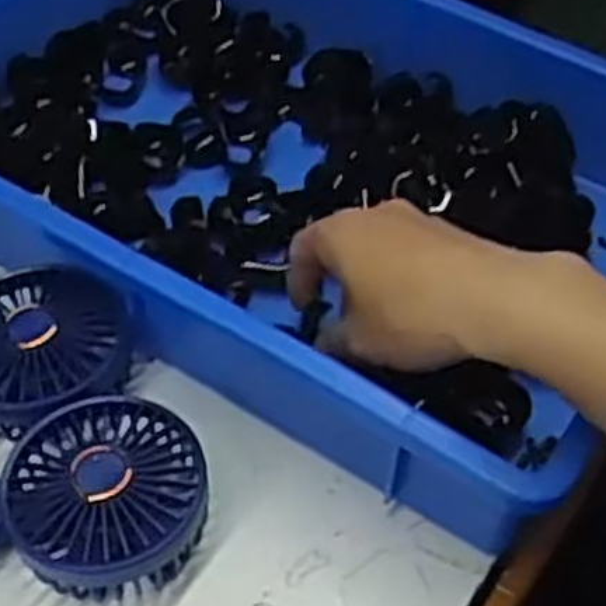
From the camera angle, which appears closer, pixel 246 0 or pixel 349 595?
pixel 349 595

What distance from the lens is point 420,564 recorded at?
0.499 meters

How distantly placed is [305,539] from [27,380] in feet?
0.490

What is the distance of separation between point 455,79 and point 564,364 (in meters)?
0.322

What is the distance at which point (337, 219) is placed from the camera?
0.499m

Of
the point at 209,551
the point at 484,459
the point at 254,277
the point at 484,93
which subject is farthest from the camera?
the point at 484,93

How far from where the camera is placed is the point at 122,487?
18.37 inches

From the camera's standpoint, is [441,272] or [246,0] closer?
[441,272]

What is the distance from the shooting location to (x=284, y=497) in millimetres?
520

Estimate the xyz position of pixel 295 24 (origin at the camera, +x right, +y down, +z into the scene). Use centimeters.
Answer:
(-0.5, -18.5, 73.1)

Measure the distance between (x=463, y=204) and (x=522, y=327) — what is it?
0.230m

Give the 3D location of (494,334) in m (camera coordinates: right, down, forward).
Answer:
(0.074, 0.012, 0.425)

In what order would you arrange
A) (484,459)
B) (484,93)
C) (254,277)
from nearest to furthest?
(484,459), (254,277), (484,93)

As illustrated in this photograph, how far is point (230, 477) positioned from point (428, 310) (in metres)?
0.143

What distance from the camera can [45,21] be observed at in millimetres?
695

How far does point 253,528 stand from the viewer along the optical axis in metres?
0.506

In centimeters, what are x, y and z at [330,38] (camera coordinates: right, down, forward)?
(1.8, -17.2, 71.6)

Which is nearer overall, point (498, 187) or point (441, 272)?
point (441, 272)

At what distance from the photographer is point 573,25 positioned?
2.905 feet

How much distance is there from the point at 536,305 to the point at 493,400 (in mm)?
136

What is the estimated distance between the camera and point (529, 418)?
54.0 cm

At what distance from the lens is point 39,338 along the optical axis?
1.694 ft

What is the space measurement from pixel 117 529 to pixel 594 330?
217mm
